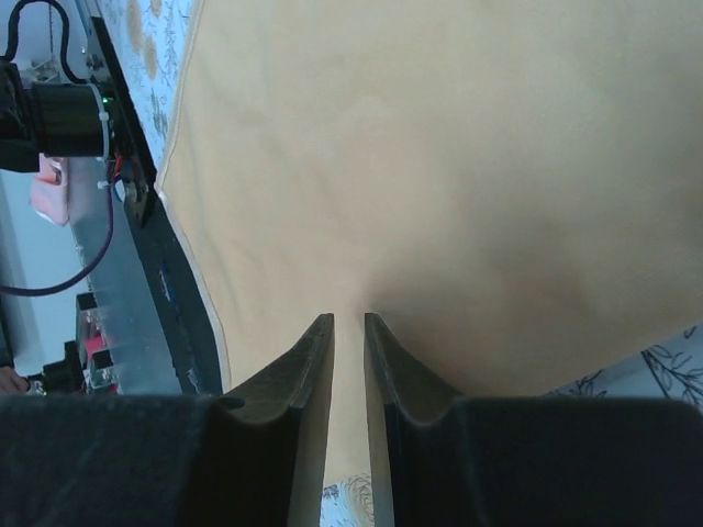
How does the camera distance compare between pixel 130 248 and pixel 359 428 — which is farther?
pixel 130 248

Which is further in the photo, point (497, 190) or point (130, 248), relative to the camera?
point (130, 248)

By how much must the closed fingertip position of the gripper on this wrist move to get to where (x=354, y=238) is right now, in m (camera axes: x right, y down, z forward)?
(0.002, -0.030, 0.013)

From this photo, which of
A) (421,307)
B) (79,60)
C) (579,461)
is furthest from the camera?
(79,60)

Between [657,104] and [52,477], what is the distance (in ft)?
0.353

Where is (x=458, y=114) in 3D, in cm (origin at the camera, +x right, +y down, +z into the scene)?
(2.9, -4.2, 11.8)

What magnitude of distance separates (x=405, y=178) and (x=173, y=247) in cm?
26.3

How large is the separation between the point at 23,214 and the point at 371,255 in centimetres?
253.5

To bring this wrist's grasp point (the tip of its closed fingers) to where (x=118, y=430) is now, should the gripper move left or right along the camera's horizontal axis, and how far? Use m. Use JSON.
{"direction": "left", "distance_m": 0.016}

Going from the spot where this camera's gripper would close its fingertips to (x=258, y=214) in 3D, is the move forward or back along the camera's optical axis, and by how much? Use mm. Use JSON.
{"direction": "forward", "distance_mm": 67}

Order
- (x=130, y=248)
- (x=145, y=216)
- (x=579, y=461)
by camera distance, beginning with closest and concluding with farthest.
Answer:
1. (x=579, y=461)
2. (x=145, y=216)
3. (x=130, y=248)

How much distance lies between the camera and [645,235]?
3.49 inches

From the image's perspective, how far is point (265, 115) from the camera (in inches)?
7.70

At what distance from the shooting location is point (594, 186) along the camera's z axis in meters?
0.095

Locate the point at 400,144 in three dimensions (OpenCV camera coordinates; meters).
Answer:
(0.015, -0.039, 0.136)

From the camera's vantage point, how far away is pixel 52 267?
6.747 feet

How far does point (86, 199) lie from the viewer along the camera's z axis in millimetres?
629

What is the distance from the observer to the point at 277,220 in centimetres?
20.3

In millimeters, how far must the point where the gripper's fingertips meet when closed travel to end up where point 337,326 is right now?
32

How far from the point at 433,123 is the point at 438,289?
0.050m

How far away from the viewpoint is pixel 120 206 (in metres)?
0.459

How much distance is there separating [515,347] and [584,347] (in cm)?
1.9

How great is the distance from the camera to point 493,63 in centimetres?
10.8

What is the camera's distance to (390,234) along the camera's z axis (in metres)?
0.147

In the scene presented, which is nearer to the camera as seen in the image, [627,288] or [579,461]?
[579,461]

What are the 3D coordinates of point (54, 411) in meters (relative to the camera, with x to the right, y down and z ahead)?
(-0.023, 0.011, 0.033)

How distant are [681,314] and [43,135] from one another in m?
0.430
